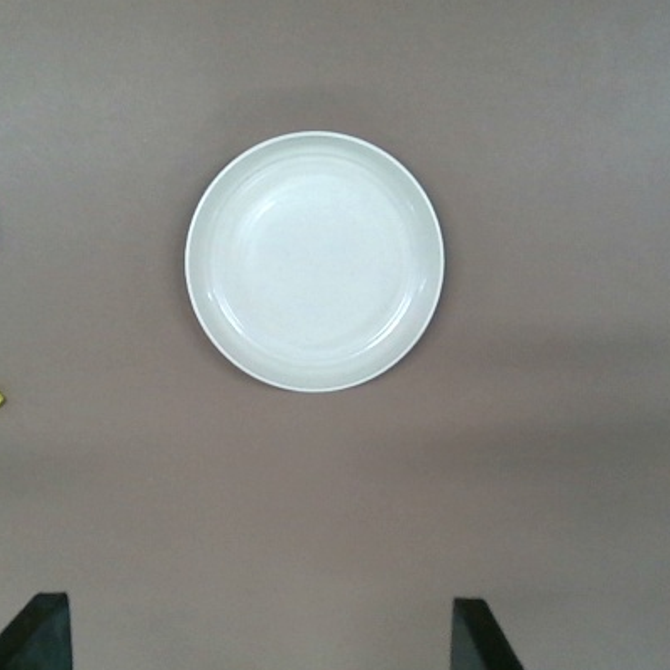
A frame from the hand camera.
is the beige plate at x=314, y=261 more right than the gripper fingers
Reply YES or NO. YES.
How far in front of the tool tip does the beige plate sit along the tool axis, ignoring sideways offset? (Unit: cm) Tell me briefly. Estimated 36.9 centimeters.
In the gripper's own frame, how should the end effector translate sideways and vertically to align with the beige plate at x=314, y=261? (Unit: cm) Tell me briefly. The gripper should go 1.8 centimeters right and 10.9 centimeters up.
